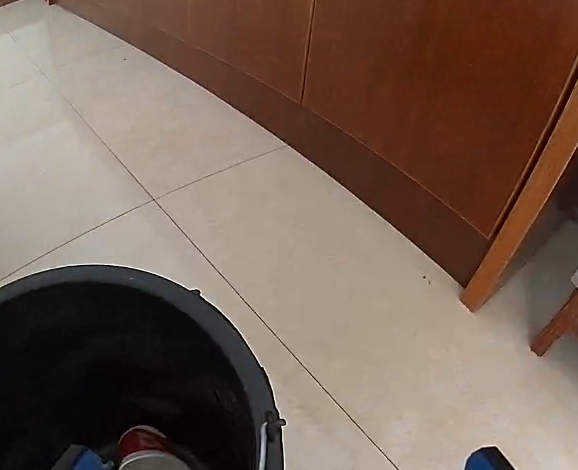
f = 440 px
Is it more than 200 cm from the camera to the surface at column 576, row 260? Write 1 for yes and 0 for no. 0
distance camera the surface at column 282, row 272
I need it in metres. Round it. 0.60 m.
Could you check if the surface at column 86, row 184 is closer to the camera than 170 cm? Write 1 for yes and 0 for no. 1
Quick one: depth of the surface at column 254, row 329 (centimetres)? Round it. 52 cm.
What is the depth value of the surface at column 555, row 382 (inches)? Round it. 20 in.
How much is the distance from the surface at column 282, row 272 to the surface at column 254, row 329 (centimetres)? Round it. 10 cm.
